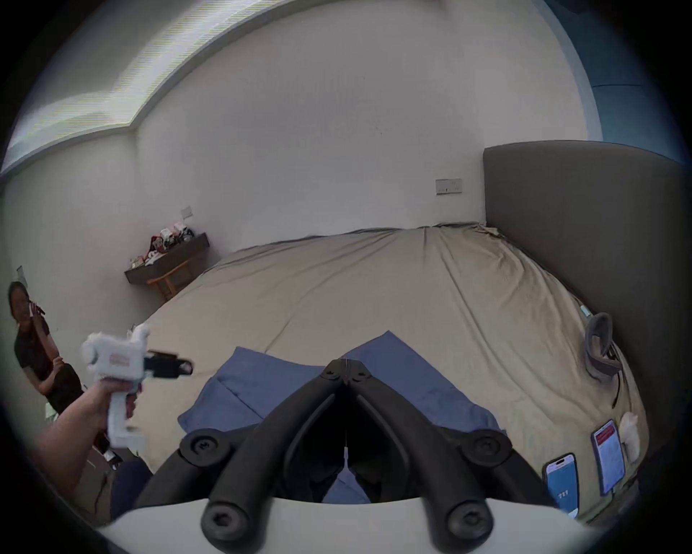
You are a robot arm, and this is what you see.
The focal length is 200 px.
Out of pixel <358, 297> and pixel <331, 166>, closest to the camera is pixel <358, 297>.
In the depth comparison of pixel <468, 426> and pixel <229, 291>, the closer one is pixel <468, 426>.
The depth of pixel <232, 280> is 102 centimetres.
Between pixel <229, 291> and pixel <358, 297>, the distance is 64 centimetres.
